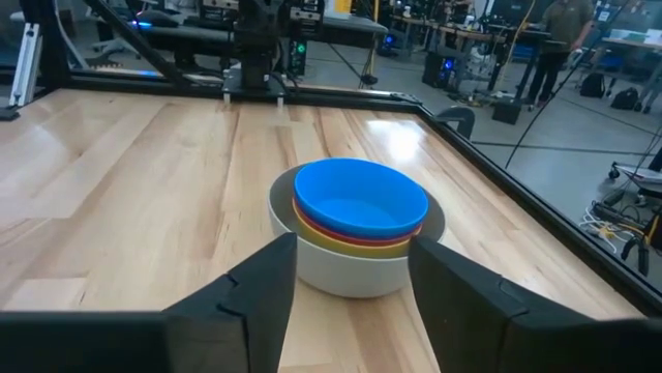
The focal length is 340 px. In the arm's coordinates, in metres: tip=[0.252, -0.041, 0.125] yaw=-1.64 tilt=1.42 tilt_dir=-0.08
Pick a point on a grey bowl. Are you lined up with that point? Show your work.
Grey bowl: pixel (352, 271)
Where the gripper would land if it went straight down: below the picture
Error right in the picture ≈ 0.019 m
Error up in the picture ≈ 0.101 m
Picture right, in the arm's axes = (cos(yaw), sin(yaw)) = (cos(-1.64), sin(-1.64)) = (-0.069, -0.998)
Picture up, in the arm's axes = (-sin(yaw), cos(yaw)) = (0.998, -0.069)
Move = error right × picture right + error up × picture up = 0.019 × (-0.069, -0.998) + 0.101 × (0.998, -0.069) = (0.099, -0.026) m
New position = tip + move = (0.252, -0.041) + (0.099, -0.026) = (0.351, -0.067) m
Distance to move = √(0.099² + (-0.026)²) = 0.102 m
Lined up (within 0.02 m)? 0.102 ≥ 0.02, so no
